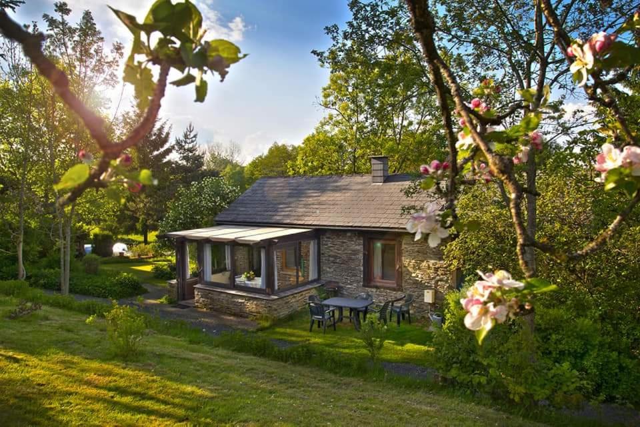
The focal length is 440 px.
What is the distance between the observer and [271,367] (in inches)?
367

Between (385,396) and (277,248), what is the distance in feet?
29.0

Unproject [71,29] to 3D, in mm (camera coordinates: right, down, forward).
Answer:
(-8515, -6292, 15195)

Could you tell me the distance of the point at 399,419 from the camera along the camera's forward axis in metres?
6.67

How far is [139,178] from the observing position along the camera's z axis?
1383 mm

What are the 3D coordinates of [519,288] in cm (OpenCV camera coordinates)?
(72, 27, 161)

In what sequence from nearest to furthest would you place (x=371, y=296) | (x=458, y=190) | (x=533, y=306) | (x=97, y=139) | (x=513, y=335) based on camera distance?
(x=97, y=139)
(x=533, y=306)
(x=458, y=190)
(x=513, y=335)
(x=371, y=296)

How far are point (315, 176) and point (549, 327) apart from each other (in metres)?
14.5

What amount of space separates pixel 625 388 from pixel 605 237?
7.66 m

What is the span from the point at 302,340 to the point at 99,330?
17.4 feet

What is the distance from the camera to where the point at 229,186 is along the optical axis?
24547mm

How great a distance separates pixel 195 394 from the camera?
7207 millimetres

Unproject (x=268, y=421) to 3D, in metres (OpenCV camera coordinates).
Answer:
(-0.74, 2.97, 6.34)

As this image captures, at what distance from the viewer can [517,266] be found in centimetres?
975

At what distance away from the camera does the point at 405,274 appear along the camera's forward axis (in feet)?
50.6

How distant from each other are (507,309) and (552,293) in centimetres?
837

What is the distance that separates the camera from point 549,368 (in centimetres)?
762

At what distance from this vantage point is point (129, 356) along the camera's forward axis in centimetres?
891

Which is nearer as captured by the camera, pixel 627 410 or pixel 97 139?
pixel 97 139

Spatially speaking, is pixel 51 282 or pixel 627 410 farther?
pixel 51 282

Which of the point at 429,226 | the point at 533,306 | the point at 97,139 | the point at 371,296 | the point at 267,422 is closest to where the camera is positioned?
the point at 97,139

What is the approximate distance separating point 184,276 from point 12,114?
823 cm

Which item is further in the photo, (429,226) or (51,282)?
(51,282)
